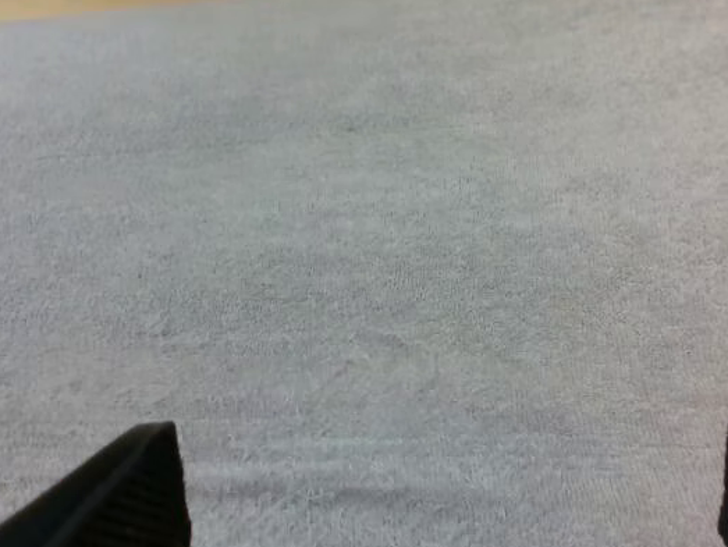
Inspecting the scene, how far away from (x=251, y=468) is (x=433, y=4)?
1.321 ft

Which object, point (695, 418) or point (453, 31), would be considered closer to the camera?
point (695, 418)

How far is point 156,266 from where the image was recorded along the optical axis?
50.4cm

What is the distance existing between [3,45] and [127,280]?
0.34 metres

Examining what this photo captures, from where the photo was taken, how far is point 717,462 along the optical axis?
1.145 ft

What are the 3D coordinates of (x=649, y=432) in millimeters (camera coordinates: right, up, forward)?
(124, -69, 365)

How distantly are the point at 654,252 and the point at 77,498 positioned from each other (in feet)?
1.29

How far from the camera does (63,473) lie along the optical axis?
1.357ft

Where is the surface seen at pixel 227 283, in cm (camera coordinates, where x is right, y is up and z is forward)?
(-7.7, -0.6, 48.3)

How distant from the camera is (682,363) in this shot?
15.18 inches

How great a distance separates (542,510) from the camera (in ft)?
1.15

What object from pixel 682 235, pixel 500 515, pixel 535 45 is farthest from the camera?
pixel 535 45

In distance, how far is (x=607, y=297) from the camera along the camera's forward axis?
0.42 metres

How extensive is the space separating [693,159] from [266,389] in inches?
10.69

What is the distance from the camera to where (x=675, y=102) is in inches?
20.31

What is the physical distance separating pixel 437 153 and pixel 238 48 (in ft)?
0.71

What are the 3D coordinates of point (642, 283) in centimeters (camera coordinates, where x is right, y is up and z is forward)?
(14.1, -0.5, 42.3)

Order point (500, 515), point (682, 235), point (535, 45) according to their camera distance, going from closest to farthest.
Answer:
1. point (500, 515)
2. point (682, 235)
3. point (535, 45)

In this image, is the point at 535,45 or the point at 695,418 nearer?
the point at 695,418

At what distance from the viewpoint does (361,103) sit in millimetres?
578

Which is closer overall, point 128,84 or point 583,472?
point 583,472

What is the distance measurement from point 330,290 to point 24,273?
19.6 cm

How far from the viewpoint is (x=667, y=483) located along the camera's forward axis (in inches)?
13.66
